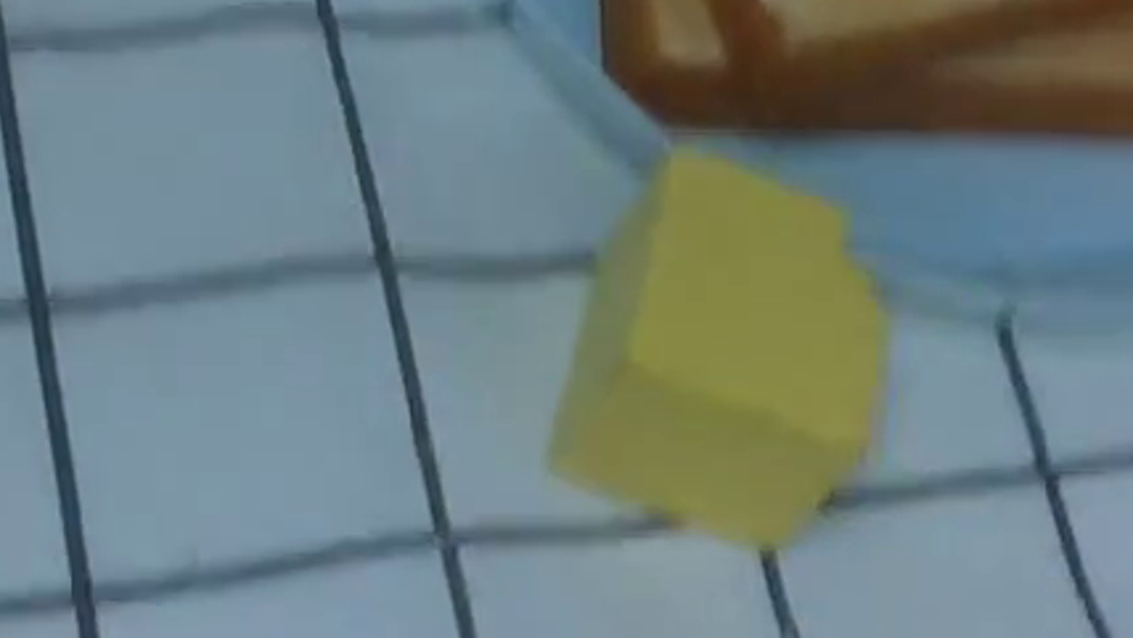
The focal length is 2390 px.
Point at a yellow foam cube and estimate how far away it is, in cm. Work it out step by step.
Position in the image: (724, 377)
Endpoints: (679, 520), (789, 188)
Span in pixels = √((789 − 679)² + (520 − 188)²) = 350 px
True span ≈ 4.7 cm
Distance = focal length × true span / span in pixels = 2390 × 4.7 / 350 = 32.1 cm
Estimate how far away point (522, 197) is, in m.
0.344
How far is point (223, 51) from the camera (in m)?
0.340
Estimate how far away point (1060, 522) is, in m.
0.349
